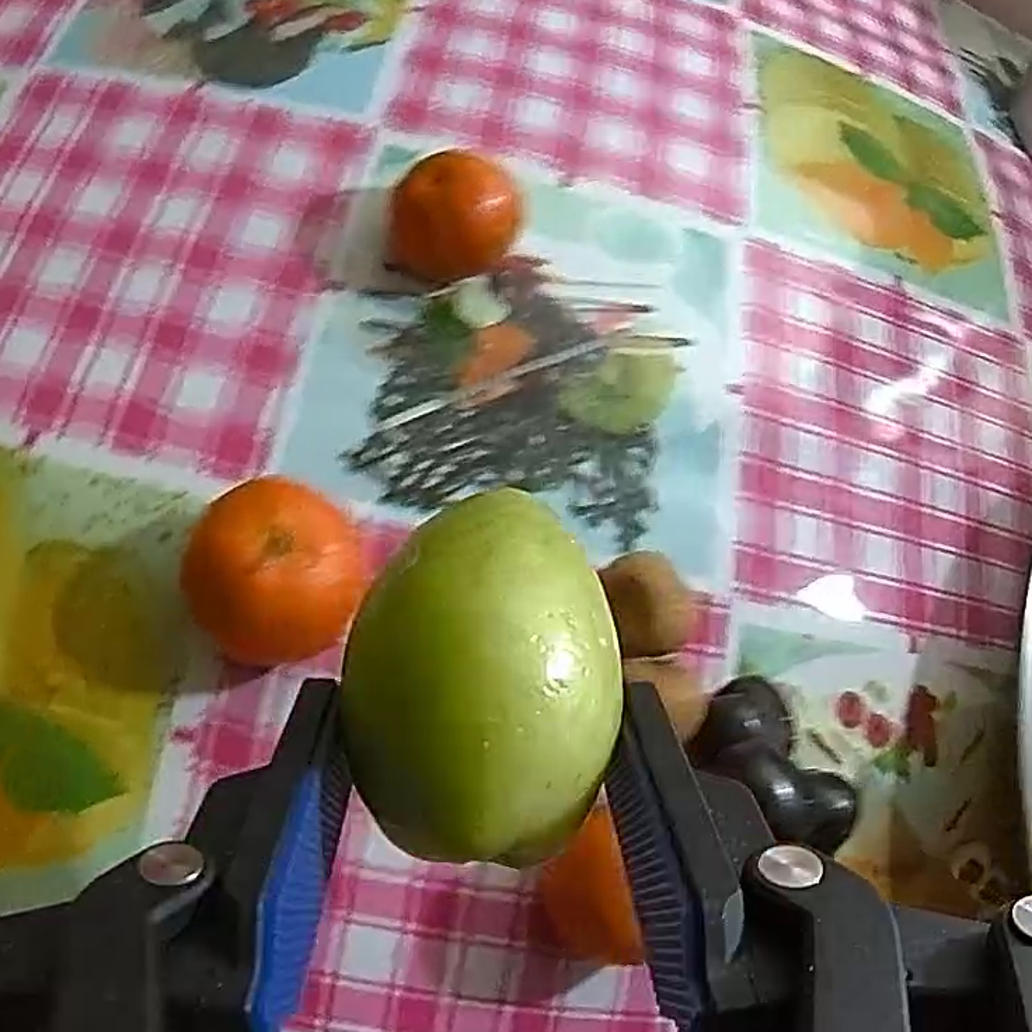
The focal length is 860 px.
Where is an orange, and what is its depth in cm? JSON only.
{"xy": [269, 567], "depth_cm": 16.9}
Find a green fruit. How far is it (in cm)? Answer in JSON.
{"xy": [480, 655], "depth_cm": 9.5}
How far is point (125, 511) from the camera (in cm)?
20.0
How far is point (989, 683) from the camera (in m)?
0.22
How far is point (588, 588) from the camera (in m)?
0.11
